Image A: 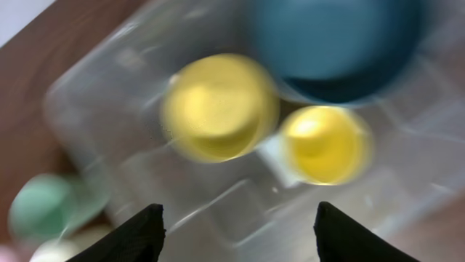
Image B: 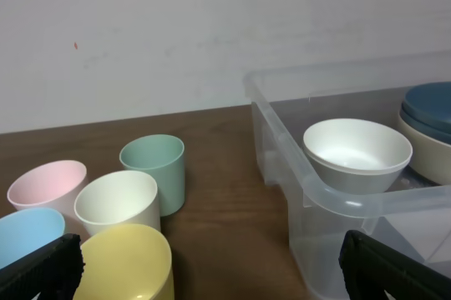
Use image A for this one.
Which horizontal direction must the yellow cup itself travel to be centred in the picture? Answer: left
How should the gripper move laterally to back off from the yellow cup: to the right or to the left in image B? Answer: right
